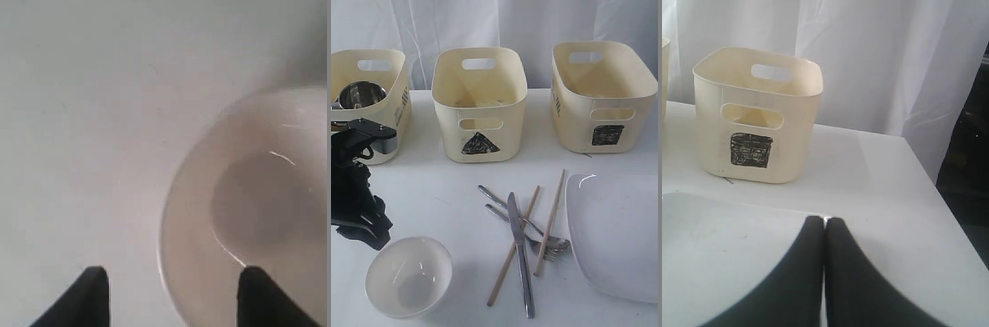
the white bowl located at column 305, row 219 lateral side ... right
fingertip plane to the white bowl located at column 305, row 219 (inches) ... 4
